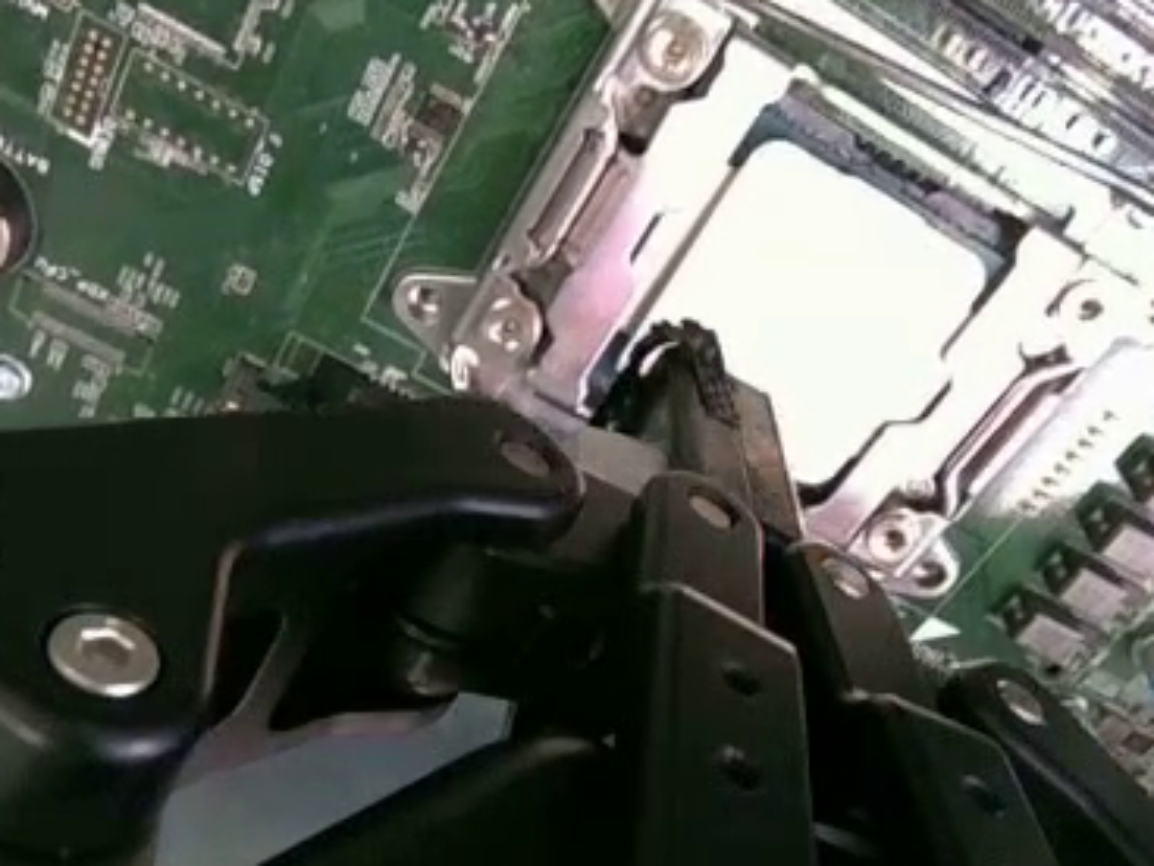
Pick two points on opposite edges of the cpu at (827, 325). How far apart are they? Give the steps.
True size ~ 4.2 cm
Endpoints: (697, 239), (930, 394)
Size in pixels = sqrt((930 - 697)**2 + (394 - 239)**2) = 280 px
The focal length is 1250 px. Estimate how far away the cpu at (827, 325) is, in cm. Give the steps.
Depth = focal length * true size / size in pixels = 1250 * 4.2 / 280 = 18.8 cm
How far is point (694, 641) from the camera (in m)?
0.096
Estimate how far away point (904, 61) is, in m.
0.164
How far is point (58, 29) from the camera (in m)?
0.169
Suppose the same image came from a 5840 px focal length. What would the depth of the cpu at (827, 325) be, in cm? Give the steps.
Depth = focal length * true size / size in pixels = 5840 * 4.2 / 280 = 87.6 cm
